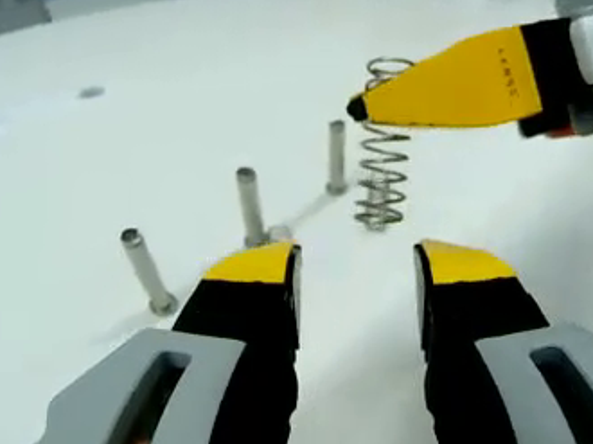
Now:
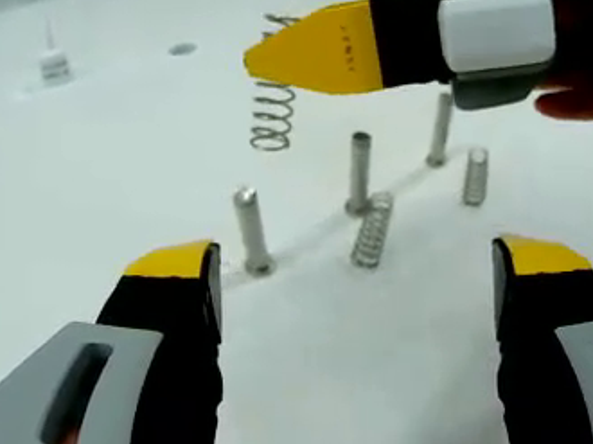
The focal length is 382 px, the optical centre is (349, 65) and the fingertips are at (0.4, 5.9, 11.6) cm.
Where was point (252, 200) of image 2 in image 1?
[139, 241]
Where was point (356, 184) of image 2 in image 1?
[250, 219]
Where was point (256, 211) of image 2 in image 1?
[145, 251]
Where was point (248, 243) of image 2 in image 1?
[147, 284]
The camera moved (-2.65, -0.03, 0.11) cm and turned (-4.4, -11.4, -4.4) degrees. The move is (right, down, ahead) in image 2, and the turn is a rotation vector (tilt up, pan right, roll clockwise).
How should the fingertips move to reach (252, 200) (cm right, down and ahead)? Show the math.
Same point in image 1: (139, 241)
Lens distortion: too large to triangulate
Estimated depth ≈ 16.5 cm
Right of the camera ≈ -4.5 cm
Down from the camera ≈ 6.3 cm
Offset = (right, down, depth) - fingertips = (-4.5, 6.3, 16.5) - (0.4, 5.9, 11.6) = (-4.9, 0.4, 4.9) cm
Would closing now pinch that exact spot? no
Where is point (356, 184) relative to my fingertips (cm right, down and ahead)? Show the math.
Same point in image 1: (250, 219)
Lens distortion: too large to triangulate
Estimated depth ≈ 22.2 cm
Right of the camera ≈ 0.4 cm
Down from the camera ≈ 7.2 cm
Offset = (right, down, depth) - fingertips = (0.4, 7.2, 22.2) - (0.4, 5.9, 11.6) = (0.0, 1.3, 10.6) cm
Would closing now pinch that exact spot? no
